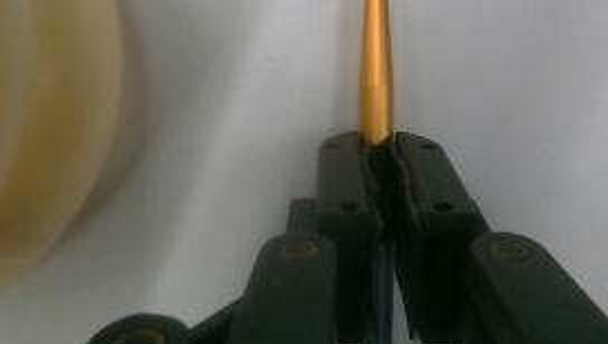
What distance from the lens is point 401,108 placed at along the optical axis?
10.6 centimetres

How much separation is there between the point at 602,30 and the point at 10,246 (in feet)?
0.43

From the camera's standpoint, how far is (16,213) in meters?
0.09

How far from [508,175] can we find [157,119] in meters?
0.08

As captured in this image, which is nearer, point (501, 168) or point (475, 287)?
point (475, 287)

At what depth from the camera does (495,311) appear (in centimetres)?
6.0

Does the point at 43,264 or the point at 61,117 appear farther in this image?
the point at 43,264

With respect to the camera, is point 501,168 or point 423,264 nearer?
point 423,264

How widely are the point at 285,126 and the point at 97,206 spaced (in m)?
0.04

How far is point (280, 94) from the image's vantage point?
4.14 inches

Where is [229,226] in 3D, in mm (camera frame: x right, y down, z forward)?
(-16, 12, 108)

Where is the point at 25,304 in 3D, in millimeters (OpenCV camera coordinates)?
(-59, 28, 108)

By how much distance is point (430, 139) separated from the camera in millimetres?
106

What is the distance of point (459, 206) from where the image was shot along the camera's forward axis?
0.07 metres

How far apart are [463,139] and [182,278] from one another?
6.9cm

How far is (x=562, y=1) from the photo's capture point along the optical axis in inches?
4.14

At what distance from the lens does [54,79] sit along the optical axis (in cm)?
8.1

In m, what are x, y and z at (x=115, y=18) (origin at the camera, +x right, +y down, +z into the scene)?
(-0.039, -0.032, 0.100)

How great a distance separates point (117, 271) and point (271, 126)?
4.6 centimetres

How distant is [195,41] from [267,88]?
0.059ft

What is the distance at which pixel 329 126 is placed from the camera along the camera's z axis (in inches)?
4.17
